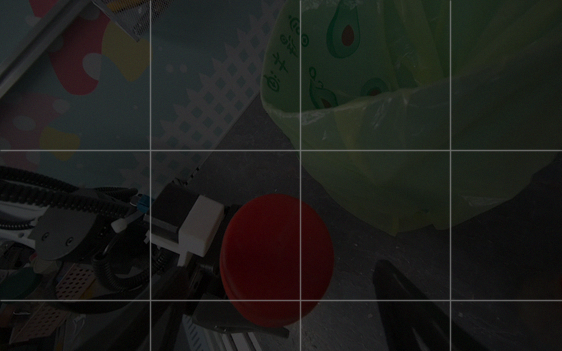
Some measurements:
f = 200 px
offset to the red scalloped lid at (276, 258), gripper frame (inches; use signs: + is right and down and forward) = 0.0, -0.1, 0.5
